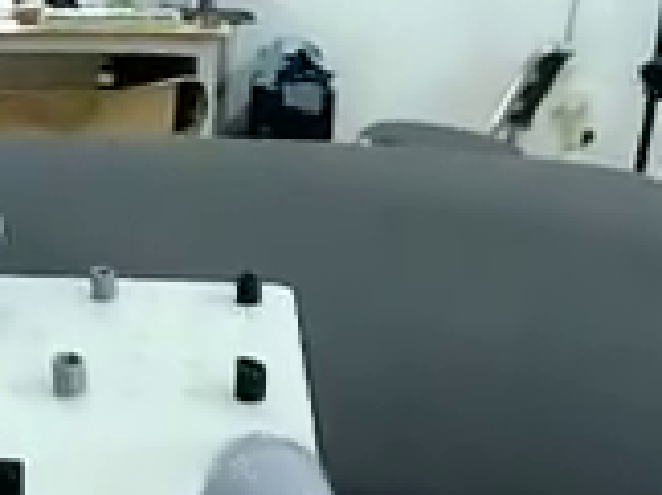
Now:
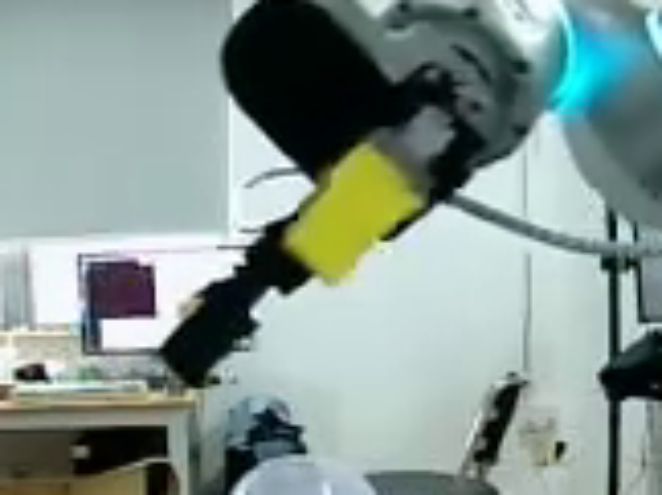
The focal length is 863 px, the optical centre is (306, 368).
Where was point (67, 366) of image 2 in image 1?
out of view
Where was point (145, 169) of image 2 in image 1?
out of view
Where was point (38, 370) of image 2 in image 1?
out of view
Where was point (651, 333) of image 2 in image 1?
out of view
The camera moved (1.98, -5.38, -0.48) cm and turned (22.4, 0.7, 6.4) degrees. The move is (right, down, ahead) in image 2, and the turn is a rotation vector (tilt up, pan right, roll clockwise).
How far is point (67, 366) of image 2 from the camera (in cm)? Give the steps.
In image 1: out of view, so can't triangulate
Estimated depth ≈ 261.3 cm
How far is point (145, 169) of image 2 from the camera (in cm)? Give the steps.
In image 1: out of view, so can't triangulate
Estimated depth ≈ 277.6 cm
